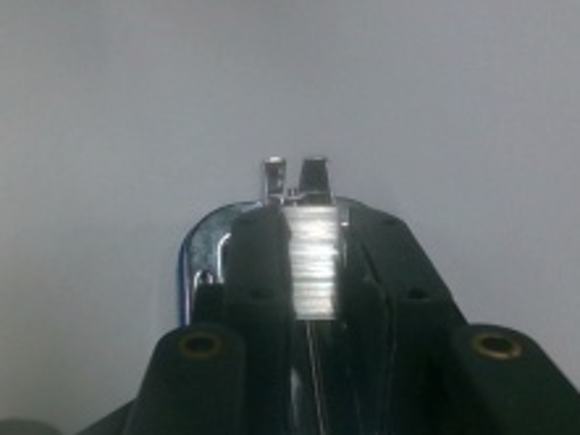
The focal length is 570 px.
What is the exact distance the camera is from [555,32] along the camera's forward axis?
0.210 meters

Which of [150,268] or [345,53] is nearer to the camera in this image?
[150,268]

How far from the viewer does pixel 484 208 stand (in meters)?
0.170

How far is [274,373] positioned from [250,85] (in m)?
0.132

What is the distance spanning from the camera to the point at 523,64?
0.201 m

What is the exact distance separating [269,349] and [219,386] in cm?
1.4

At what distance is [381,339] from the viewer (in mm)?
76

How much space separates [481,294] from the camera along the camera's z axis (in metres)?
0.156

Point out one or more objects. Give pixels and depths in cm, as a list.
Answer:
- blue stapler (303, 252): 9.6 cm

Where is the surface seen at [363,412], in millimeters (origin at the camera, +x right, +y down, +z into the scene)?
(10, 28, 82)

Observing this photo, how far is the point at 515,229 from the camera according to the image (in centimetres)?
16.7

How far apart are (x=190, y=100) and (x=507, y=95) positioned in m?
0.105

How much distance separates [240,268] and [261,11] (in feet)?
0.489

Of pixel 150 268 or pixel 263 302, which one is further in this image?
pixel 150 268

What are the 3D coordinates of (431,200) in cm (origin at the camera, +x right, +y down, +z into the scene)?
(4.1, -0.5, 17.0)

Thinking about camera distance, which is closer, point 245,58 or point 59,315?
point 59,315

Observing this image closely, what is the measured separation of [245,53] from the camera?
197 mm

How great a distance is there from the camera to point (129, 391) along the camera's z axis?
0.450ft
